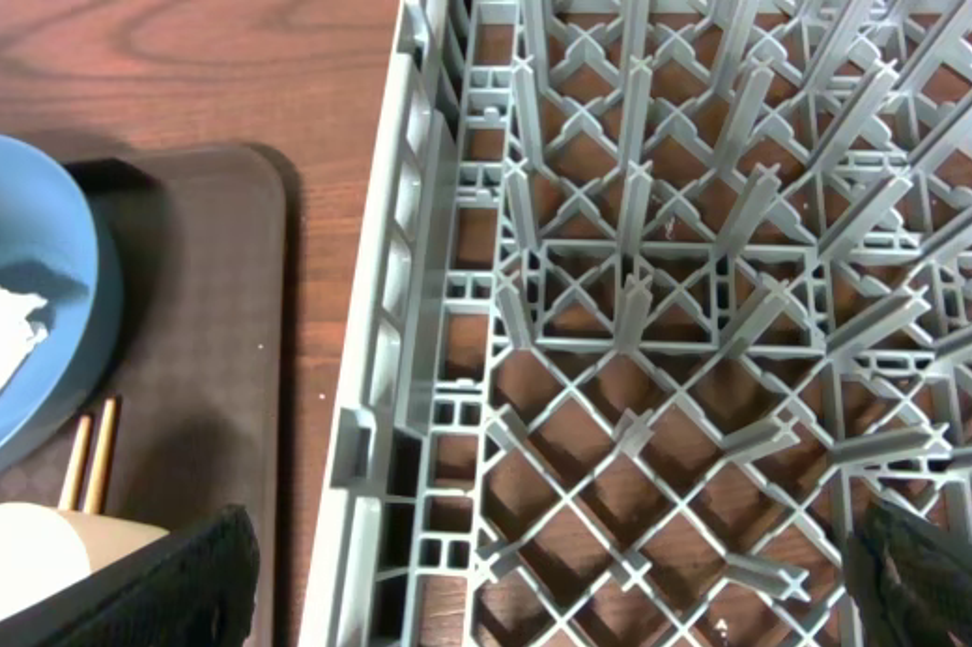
Is the chopstick located at (107, 431) right or left of the gripper's fingertips from this viewpoint?
1) left 2) right
1
With the gripper fixed, is moving the blue bowl located at (28, 236) to the right what it would take to align them?
1) Yes 2) No
1
